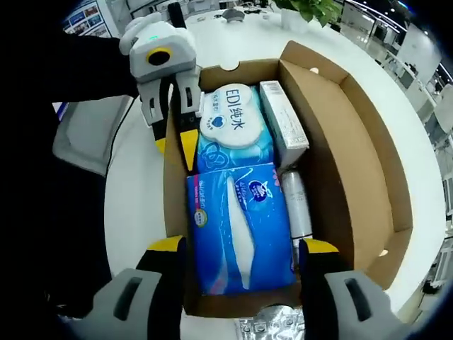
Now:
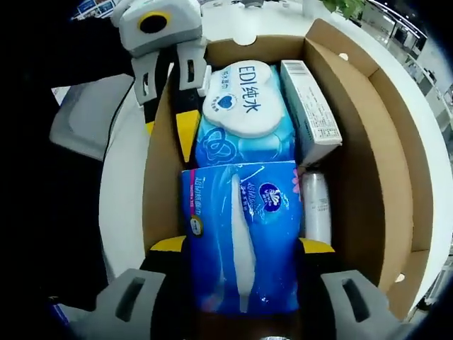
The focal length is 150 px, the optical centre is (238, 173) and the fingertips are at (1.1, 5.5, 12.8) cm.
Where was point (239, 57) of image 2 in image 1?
[226, 80]
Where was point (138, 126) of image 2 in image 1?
[139, 143]
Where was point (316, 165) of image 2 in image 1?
[293, 166]
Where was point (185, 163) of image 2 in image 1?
[188, 171]
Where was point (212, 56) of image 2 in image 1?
[204, 81]
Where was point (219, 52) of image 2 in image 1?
[209, 77]
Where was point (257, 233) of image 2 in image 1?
[252, 218]
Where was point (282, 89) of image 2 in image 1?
[261, 107]
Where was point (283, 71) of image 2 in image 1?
[261, 91]
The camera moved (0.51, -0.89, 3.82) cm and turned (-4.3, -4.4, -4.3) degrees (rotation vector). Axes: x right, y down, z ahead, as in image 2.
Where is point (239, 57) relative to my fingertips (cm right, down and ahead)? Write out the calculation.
Match in image 1: (226, 80)
Lens distortion: too large to triangulate
Estimated depth ≈ 14.3 cm
Right of the camera ≈ 0.2 cm
Down from the camera ≈ -14.3 cm
Offset = (right, down, depth) − fingertips = (0.2, -14.3, 14.3) − (1.1, 5.5, 12.8) = (-0.9, -19.8, 1.5) cm
Is that point where the fingertips would close? no
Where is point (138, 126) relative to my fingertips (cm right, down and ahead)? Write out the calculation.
Match in image 1: (139, 143)
Lens distortion: large, but it has little effect on this depth
Corrected for the turn = (139, 143) rotated by (4.3, 4.4, 4.3) degrees = (156, 126)
Disparity in x = 156 − 138 = 18 px
Pixels from centre = 156 − 238 = -82 px
Depth = (focal length × move right − pixels from centre × move ahead) ÷ disparity = (150 × 0.51 − (-82) × 3.82) ÷ 18 = (76.5 − (-313.24)) ÷ 18 = 389.74 ÷ 18 = 21.7 cm
Right of the camera ≈ -18.1 cm
Down from the camera ≈ -8.5 cm
Offset = (right, down, depth) − fingertips = (-18.1, -8.5, 21.7) − (1.1, 5.5, 12.8) = (-19.2, -14.0, 8.9) cm
Is that point where the fingertips would close? no
